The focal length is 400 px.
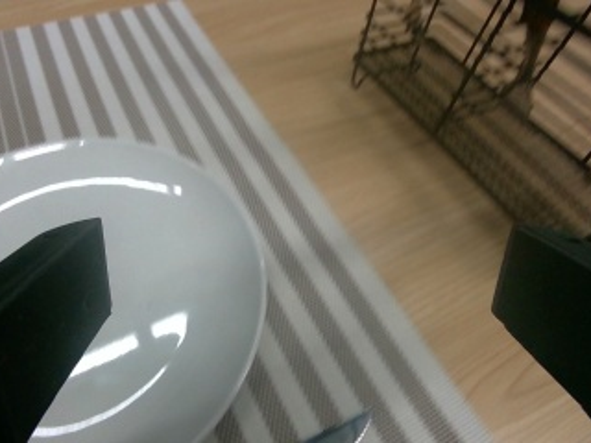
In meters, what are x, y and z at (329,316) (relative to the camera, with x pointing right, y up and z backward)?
(0.018, -0.051, -0.218)

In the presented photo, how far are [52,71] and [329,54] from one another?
0.231 meters

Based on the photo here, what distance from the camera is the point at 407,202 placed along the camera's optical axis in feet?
0.894

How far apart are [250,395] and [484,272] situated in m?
0.157

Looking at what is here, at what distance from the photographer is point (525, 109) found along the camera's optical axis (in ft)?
1.119

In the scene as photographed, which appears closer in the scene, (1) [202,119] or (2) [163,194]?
(2) [163,194]

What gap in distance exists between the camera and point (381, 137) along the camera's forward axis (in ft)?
1.003

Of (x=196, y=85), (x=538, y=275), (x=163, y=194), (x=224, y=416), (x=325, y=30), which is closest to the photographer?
(x=538, y=275)

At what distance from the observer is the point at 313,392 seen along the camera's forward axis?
19.5 centimetres

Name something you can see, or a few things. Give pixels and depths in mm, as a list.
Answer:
- plate [141, 250]: 221 mm
- rack [508, 111]: 337 mm

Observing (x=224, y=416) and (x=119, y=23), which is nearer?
(x=224, y=416)

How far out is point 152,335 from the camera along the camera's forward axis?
0.645 feet

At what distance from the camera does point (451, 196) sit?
0.921ft

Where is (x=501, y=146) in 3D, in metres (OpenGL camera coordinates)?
(0.153, 0.056, -0.312)

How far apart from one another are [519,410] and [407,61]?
0.280 m

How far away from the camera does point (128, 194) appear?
0.784ft

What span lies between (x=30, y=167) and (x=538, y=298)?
259mm

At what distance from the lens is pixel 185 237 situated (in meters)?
0.229
